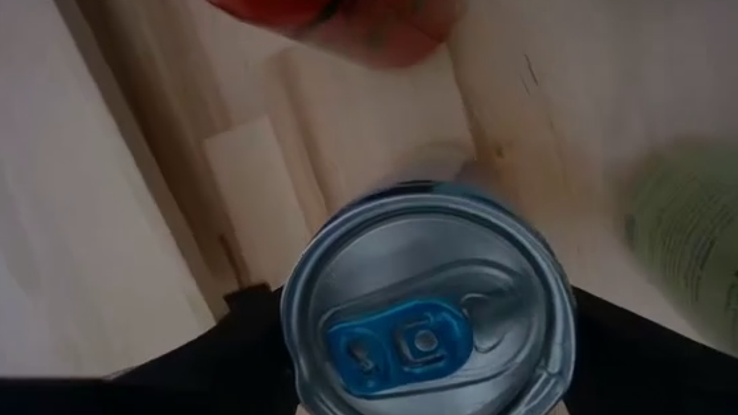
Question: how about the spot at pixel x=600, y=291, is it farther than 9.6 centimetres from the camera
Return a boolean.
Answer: True

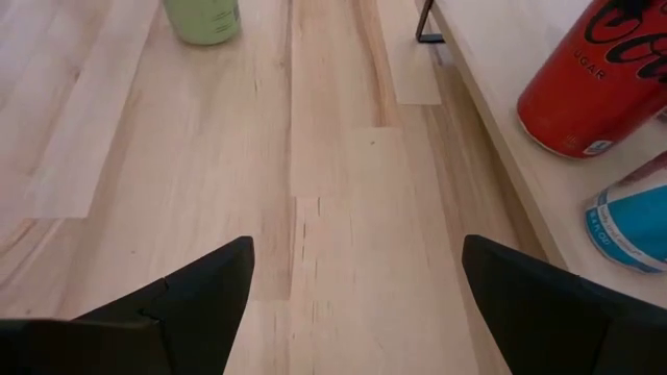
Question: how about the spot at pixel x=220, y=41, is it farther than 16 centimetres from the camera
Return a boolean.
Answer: True

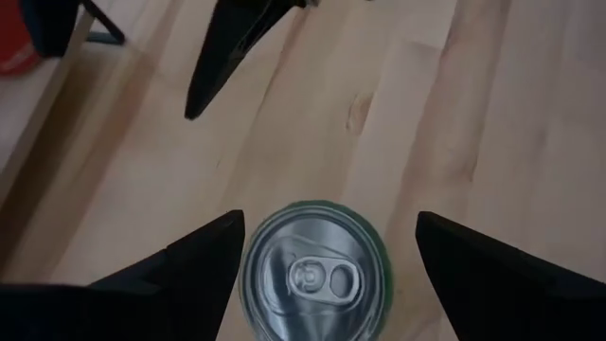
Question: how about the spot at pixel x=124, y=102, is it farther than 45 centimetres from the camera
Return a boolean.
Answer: False

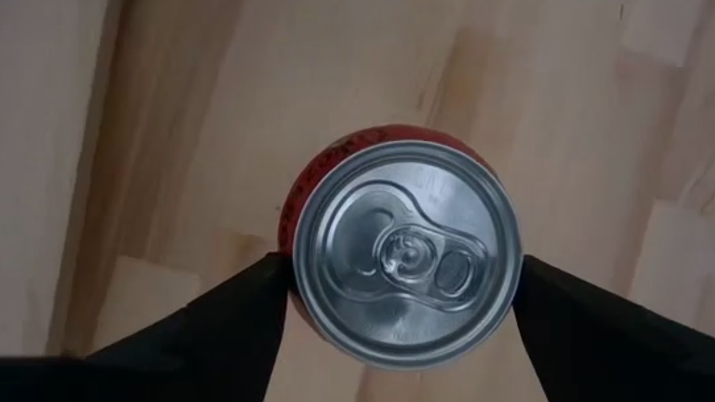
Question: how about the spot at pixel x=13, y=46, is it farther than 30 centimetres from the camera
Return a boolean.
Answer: False

